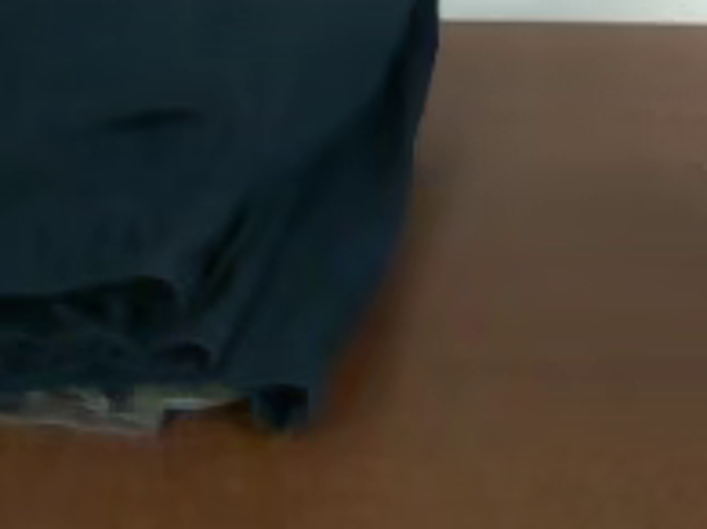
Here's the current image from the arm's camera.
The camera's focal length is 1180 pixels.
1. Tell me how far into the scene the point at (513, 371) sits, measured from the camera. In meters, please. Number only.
0.381
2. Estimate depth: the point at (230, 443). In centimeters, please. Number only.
36.3
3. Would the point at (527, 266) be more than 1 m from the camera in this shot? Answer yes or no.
no
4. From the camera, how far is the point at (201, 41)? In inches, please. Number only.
17.8
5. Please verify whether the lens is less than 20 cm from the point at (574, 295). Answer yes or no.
no
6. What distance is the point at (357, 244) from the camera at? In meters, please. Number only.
0.403
